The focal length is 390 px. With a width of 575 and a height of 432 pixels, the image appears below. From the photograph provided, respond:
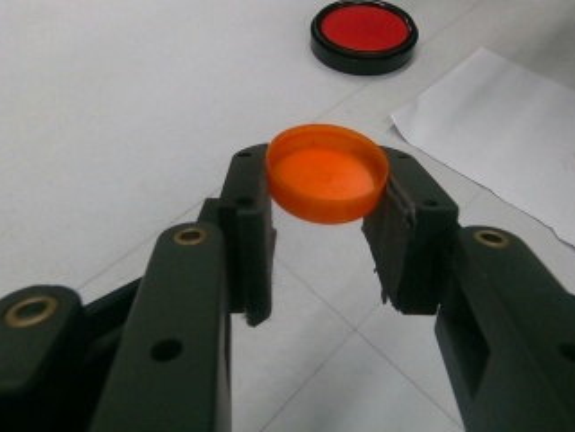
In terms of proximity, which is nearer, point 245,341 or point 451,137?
point 245,341

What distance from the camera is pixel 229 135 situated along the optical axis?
0.702ft

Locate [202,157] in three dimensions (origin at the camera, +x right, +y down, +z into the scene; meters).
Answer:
(-0.045, -0.031, 0.206)

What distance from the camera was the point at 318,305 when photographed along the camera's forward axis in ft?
0.521

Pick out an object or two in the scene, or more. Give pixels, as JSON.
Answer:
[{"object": "shallow orange cap", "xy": [326, 170]}]

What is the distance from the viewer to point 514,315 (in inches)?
2.14

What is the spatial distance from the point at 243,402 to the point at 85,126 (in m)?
0.172

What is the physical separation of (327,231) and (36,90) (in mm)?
199

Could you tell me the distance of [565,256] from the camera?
0.556 feet

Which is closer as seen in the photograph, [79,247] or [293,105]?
[79,247]

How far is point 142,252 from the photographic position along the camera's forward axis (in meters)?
0.173

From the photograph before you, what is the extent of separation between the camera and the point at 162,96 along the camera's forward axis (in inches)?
9.21

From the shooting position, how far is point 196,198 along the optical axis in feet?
0.623

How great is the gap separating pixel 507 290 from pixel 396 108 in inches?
7.23

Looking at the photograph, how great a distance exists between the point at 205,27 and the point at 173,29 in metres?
0.023

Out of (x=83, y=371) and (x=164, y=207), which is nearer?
(x=83, y=371)

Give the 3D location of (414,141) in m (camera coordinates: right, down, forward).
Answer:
(0.068, -0.040, 0.209)

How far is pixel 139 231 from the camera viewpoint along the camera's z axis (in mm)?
180
